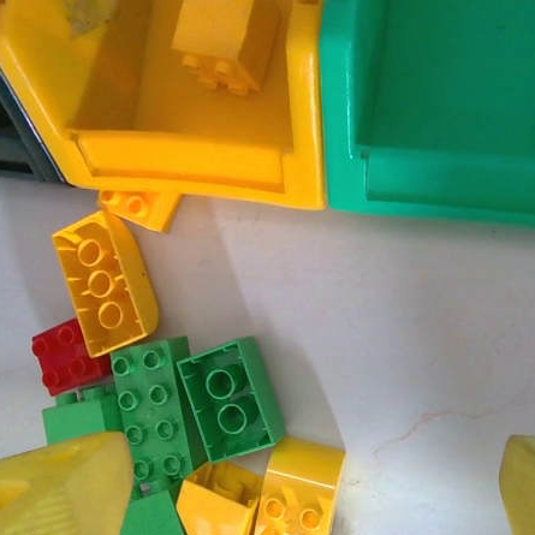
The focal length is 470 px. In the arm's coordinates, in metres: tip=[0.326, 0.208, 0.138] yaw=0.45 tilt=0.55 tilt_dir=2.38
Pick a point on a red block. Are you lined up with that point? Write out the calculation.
Red block: at (60, 349)
Spot straight below the gripper: (372, 376)
Error right in the picture ≈ -0.149 m
Error up in the picture ≈ 0.010 m
Picture right, in the arm's axes = (cos(yaw), sin(yaw)) = (cos(0.45), sin(0.45)) = (0.900, 0.435)
Picture up, in the arm's axes = (-sin(yaw), cos(yaw)) = (-0.435, 0.900)
Move = error right * picture right + error up * picture up = -0.149 * (0.900, 0.435) + 0.010 * (-0.435, 0.900) = (-0.138, -0.056) m
New position = tip + move = (0.326, 0.208) + (-0.138, -0.056) = (0.188, 0.152) m
Length of the move = sqrt((-0.138)^2 + (-0.056)^2) = 0.149 m
Lined up (within 0.02 m)? 0.149 >= 0.02, so no
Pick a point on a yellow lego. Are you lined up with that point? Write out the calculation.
Yellow lego: at (301, 487)
Spot straight below the gripper: (372, 376)
Error right in the picture ≈ -0.029 m
Error up in the picture ≈ -0.046 m
Picture right, in the arm's axes = (cos(yaw), sin(yaw)) = (cos(0.45), sin(0.45)) = (0.900, 0.435)
Picture up, in the arm's axes = (-sin(yaw), cos(yaw)) = (-0.435, 0.900)
Move = error right * picture right + error up * picture up = -0.029 * (0.900, 0.435) + (-0.046) * (-0.435, 0.900) = (-0.006, -0.054) m
New position = tip + move = (0.326, 0.208) + (-0.006, -0.054) = (0.320, 0.154) m
Length of the move = sqrt((-0.006)^2 + (-0.054)^2) = 0.054 m
Lined up (within 0.02 m)? 0.054 >= 0.02, so no
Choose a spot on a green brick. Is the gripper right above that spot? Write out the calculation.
Green brick: at (231, 393)
Spot straight below the gripper: (372, 376)
Error right in the picture ≈ -0.059 m
Error up in the picture ≈ -0.007 m
Picture right, in the arm's axes = (cos(yaw), sin(yaw)) = (cos(0.45), sin(0.45)) = (0.900, 0.435)
Picture up, in the arm's axes = (-sin(yaw), cos(yaw)) = (-0.435, 0.900)
Move = error right * picture right + error up * picture up = -0.059 * (0.900, 0.435) + (-0.007) * (-0.435, 0.900) = (-0.050, -0.032) m
New position = tip + move = (0.326, 0.208) + (-0.050, -0.032) = (0.276, 0.176) m
Length of the move = sqrt((-0.050)^2 + (-0.032)^2) = 0.059 m
Lined up (within 0.02 m)? 0.059 >= 0.02, so no
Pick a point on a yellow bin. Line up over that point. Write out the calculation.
Yellow bin: at (122, 114)
Spot straight below the gripper: (372, 376)
Error right in the picture ≈ -0.119 m
Error up in the picture ≈ 0.123 m
Picture right, in the arm's axes = (cos(yaw), sin(yaw)) = (cos(0.45), sin(0.45)) = (0.900, 0.435)
Picture up, in the arm's axes = (-sin(yaw), cos(yaw)) = (-0.435, 0.900)
Move = error right * picture right + error up * picture up = -0.119 * (0.900, 0.435) + 0.123 * (-0.435, 0.900) = (-0.161, 0.059) m
New position = tip + move = (0.326, 0.208) + (-0.161, 0.059) = (0.165, 0.267) m
Length of the move = sqrt((-0.161)^2 + 0.059^2) = 0.171 m
Lined up to begin with (within 0.02 m)? 0.171 >= 0.02, so no
